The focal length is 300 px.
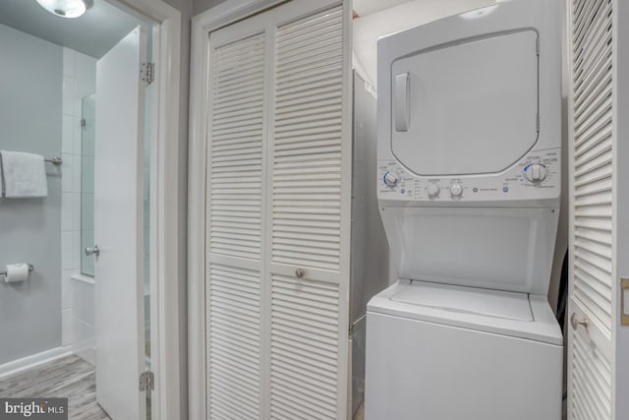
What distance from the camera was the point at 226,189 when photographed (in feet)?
4.98

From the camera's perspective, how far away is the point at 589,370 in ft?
2.35

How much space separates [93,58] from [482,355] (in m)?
3.61

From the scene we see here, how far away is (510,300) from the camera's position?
3.25 feet

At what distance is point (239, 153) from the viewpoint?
4.82 feet

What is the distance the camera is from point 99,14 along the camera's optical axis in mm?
1989

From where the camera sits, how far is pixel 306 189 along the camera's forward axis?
1.27 metres

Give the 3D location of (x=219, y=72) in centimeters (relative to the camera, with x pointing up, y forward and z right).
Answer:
(72, 155, -49)

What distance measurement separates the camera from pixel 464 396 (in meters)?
0.84

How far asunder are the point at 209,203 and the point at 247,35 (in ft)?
2.80

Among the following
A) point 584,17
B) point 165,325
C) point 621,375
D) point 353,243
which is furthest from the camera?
point 165,325

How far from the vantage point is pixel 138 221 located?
1.56 metres

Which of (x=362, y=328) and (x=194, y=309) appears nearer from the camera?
(x=362, y=328)

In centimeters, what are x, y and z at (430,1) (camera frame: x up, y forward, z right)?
(110, 156, 61)

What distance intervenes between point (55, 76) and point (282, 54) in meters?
2.38

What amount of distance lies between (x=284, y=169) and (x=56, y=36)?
8.16 ft

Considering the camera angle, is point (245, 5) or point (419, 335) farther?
point (245, 5)

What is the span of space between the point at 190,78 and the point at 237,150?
0.54m

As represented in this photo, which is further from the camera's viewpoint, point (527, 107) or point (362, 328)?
point (362, 328)

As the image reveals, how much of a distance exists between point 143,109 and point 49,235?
1.79 metres

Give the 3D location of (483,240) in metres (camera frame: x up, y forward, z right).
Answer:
(-0.10, 1.02, 0.58)

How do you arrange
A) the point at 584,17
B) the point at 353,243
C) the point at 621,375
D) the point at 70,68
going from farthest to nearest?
the point at 70,68
the point at 353,243
the point at 584,17
the point at 621,375

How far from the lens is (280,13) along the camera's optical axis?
1.34m
